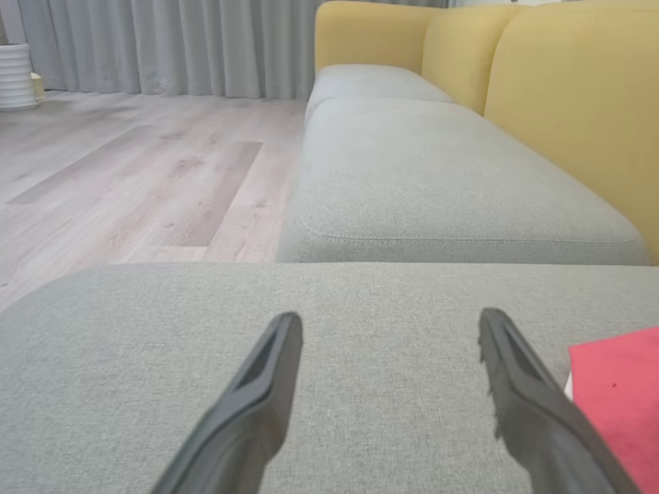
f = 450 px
(1) From the camera, how far is the point at x=230, y=73? Give it in m. Roughly is fine. Number only.
Solution: 3.7
(2) How big is the depth gap between the point at x=24, y=76 and the point at x=4, y=262? Give it in m. Roughly is fine. Number only.
Solution: 1.8
(3) How do the point at x=362, y=49 and the point at x=437, y=143 compare, which is closer to the camera?
Solution: point at x=437, y=143
(4) Estimate how far from the lens the point at x=13, y=124 is. Give it in m. Roughly is fine. Number only.
Solution: 2.7
(5) the camera and the point at x=351, y=363 less than 0.2 m apart? Return a boolean.
Solution: false
